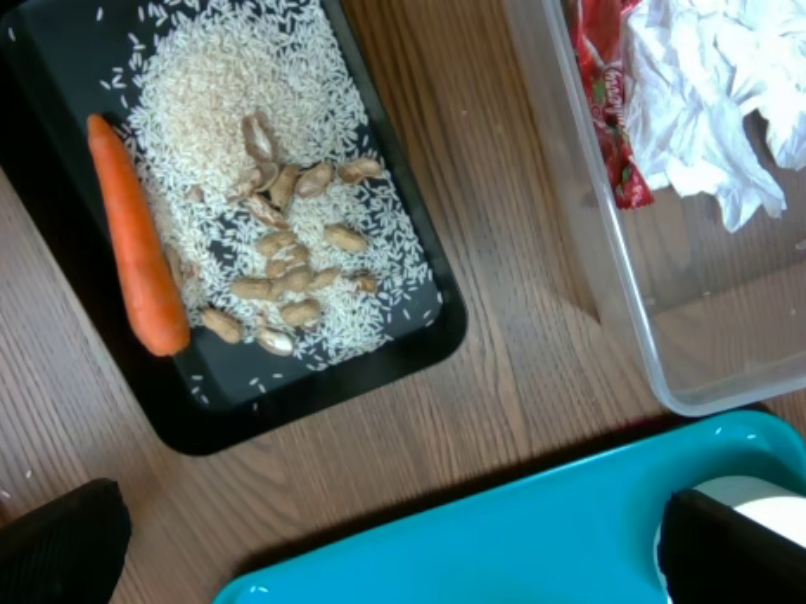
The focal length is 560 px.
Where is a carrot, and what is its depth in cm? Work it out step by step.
Pixel: (154, 310)
Endpoints: (88, 118), (170, 353)
Apparent size = sqrt((170 - 88)**2 + (353 - 118)**2) = 249 px
True size ~ 13.4 cm
Distance from the camera = focal length * true size / apparent size = 560 * 13.4 / 249 = 30.1 cm
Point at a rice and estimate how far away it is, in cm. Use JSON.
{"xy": [246, 59], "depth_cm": 29.7}
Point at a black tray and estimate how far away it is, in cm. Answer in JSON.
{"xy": [204, 417], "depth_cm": 35.0}
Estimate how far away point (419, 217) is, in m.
0.324
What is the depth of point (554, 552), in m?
0.385
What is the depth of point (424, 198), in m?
0.325
